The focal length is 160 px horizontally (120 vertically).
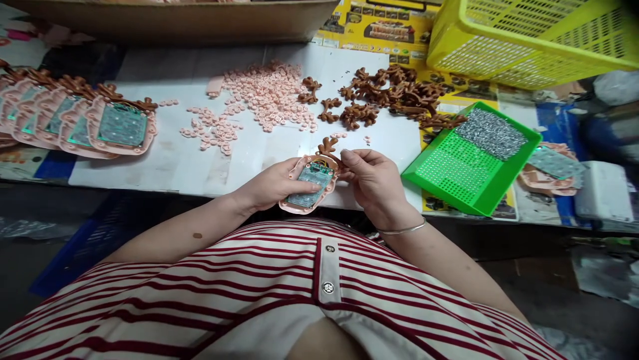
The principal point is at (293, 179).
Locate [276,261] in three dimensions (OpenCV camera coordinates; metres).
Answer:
(-0.018, 0.115, 0.168)

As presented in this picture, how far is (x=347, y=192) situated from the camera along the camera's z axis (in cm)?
28.1

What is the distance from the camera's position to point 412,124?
0.322m

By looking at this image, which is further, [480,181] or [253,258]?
[480,181]

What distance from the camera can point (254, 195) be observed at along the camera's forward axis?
0.634 ft

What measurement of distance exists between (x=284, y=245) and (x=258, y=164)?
0.567 feet

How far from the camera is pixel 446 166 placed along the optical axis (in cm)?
29.7

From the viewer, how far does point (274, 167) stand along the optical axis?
0.214 m

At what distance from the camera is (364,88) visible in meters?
0.302

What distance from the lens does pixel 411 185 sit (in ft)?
0.951

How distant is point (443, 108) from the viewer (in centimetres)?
33.7

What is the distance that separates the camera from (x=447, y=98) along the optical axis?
1.132ft

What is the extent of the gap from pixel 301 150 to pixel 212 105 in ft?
0.646

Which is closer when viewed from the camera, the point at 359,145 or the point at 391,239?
the point at 391,239

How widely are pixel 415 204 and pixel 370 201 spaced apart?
14.0cm

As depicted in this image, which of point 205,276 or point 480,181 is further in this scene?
point 480,181

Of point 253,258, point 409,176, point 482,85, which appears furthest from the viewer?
point 482,85

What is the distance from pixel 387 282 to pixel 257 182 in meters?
0.196

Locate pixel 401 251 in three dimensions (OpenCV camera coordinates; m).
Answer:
(0.144, 0.126, 0.210)

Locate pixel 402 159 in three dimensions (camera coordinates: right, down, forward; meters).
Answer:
(0.205, -0.047, 0.297)

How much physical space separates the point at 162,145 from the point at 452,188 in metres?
0.525

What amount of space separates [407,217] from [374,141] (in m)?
0.189

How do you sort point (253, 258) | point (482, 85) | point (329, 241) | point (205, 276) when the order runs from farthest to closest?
point (482, 85) > point (329, 241) > point (253, 258) > point (205, 276)
